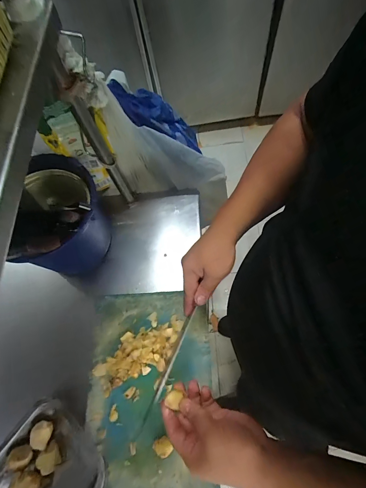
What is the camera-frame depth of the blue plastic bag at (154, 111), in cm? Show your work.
Edges: (109, 81), (201, 153)
Real size across the view ~ 24.8 cm
Size in the image = sqrt((201 - 109)**2 + (153 - 81)**2) = 117 px
Focal length ~ 260 px
Depth = focal length * real size / size in the image = 260 * 24.8 / 117 = 55.1 cm
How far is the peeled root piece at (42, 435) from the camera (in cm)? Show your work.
Edges: (46, 420), (34, 450)
Real size across the view ~ 5.7 cm
Size in the image = sqrt((46 - 34)**2 + (450 - 420)**2) = 32 px
Depth = focal length * real size / size in the image = 260 * 5.7 / 32 = 46.3 cm
